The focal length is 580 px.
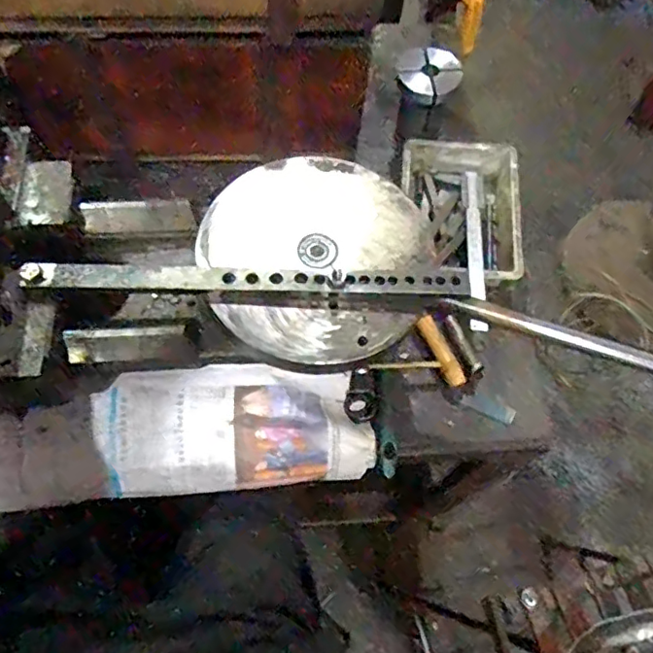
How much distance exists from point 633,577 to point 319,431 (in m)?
0.350

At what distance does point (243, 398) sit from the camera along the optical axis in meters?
0.515

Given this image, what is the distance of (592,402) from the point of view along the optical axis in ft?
4.236

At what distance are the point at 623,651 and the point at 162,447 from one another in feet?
1.502

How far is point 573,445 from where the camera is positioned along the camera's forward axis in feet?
4.277

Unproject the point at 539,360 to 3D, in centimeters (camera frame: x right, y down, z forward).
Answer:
(47.0, 7.6, 127.5)

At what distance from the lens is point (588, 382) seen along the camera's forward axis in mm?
1283

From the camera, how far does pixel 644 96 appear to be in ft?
4.623

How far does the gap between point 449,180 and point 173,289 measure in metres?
0.370

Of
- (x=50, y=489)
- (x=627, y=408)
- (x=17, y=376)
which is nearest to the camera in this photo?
(x=17, y=376)

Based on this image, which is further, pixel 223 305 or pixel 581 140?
pixel 581 140

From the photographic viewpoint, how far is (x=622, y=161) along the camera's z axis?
1.449 m

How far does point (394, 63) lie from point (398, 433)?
1.343 feet

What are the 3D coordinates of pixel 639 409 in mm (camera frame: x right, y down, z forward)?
(702, 186, 1297)

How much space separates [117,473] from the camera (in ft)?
1.673

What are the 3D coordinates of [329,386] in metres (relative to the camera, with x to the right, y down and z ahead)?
(0.003, 0.056, 0.540)

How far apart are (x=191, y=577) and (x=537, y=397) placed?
3.214ft

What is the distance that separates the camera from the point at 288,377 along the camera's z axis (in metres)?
0.530

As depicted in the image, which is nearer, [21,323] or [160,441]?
[21,323]

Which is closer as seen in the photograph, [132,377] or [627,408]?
[132,377]

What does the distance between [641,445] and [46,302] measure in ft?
4.311

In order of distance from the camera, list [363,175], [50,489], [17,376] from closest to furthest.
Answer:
1. [17,376]
2. [363,175]
3. [50,489]

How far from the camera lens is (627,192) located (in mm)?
1454
